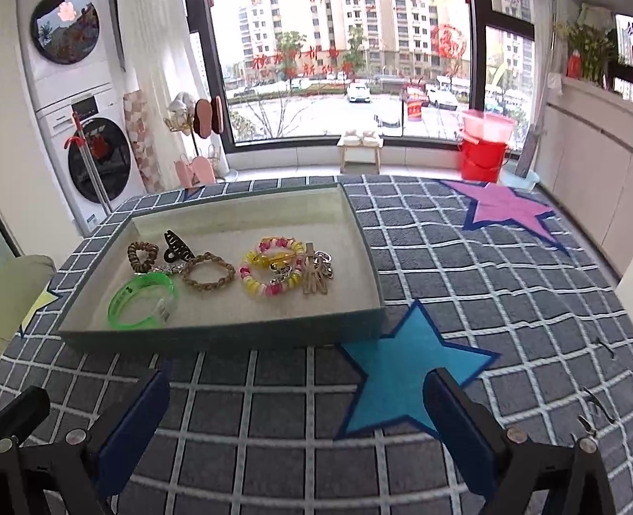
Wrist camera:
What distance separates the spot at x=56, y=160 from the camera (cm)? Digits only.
96.2

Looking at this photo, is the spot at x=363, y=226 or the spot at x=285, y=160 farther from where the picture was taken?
spot at x=285, y=160

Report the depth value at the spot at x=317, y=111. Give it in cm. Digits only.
187.7

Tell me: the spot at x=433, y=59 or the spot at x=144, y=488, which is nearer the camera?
spot at x=144, y=488

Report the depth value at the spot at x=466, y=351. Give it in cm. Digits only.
20.3

